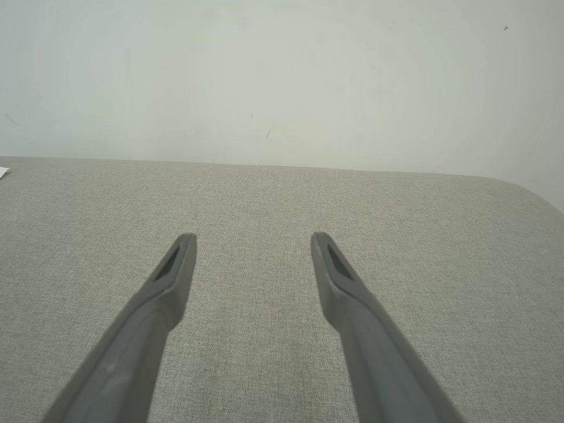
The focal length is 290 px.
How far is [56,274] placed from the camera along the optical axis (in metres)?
0.222

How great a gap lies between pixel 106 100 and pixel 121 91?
4.0cm

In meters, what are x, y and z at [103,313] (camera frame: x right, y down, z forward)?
(-0.130, 0.074, 0.199)

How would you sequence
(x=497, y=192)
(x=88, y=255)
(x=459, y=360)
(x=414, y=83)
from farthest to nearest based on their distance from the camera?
(x=414, y=83) > (x=497, y=192) > (x=88, y=255) > (x=459, y=360)

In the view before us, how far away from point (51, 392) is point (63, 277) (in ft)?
0.299

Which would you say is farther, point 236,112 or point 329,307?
point 236,112

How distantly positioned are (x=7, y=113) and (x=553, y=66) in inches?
40.38

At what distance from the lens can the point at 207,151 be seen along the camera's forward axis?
22.93 inches

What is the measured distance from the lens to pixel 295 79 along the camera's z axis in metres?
0.502

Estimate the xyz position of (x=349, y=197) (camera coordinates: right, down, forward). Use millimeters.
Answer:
(79, -17, 351)

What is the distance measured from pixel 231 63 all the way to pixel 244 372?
47.9cm

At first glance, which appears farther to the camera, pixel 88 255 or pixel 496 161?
pixel 496 161

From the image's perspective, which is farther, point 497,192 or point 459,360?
point 497,192

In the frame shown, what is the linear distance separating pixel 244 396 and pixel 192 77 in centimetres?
50.4

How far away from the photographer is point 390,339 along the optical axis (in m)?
0.066

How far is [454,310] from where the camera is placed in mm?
230

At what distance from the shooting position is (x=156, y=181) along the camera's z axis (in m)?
0.358

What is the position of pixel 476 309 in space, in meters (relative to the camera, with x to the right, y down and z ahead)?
(0.151, 0.077, 0.232)

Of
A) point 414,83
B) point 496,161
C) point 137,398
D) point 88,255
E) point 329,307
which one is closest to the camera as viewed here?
point 137,398

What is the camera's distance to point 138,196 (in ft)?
1.056

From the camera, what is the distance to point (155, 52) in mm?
482

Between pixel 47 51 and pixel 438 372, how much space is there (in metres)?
0.728

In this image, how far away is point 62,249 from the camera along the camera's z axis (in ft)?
0.797
